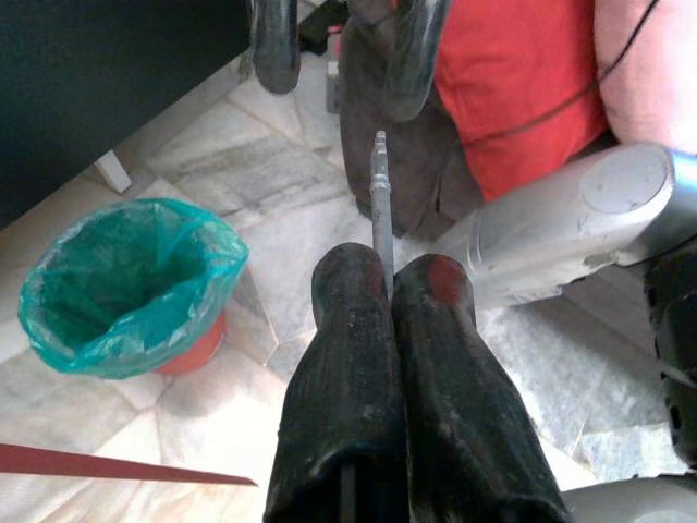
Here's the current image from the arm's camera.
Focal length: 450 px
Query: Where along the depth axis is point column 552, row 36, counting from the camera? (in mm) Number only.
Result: 460
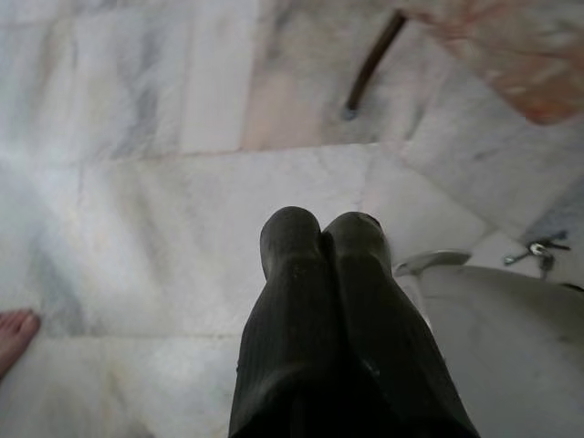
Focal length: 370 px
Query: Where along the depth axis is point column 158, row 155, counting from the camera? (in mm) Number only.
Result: 657
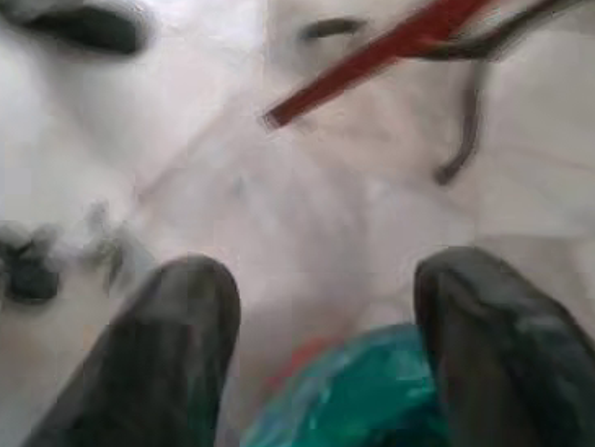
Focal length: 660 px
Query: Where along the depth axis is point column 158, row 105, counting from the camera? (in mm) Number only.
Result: 811
